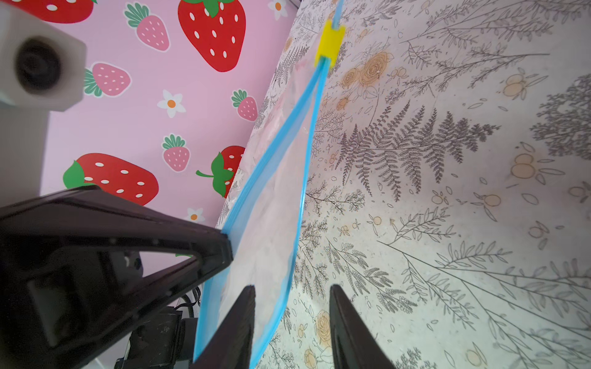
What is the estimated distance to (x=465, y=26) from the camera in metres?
0.20

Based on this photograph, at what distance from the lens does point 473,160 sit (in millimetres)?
161

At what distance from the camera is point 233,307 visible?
78 millimetres

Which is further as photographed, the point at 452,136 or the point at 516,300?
the point at 452,136

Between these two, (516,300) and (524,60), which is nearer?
(516,300)

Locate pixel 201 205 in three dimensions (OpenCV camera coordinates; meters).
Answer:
(-0.288, 0.076, 0.653)

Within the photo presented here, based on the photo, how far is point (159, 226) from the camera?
3.76 inches

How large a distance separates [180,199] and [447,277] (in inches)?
25.46

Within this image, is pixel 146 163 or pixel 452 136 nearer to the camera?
pixel 452 136

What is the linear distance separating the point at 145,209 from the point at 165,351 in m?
0.36

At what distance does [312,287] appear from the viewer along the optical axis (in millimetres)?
256

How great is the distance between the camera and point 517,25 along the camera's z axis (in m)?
0.16

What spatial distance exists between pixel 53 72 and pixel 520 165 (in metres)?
0.27

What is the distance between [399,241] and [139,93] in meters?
0.63

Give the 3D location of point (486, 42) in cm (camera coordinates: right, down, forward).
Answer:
(16.6, -11.0, 17.7)

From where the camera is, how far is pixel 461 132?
0.566ft

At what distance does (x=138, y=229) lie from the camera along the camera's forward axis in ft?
0.29
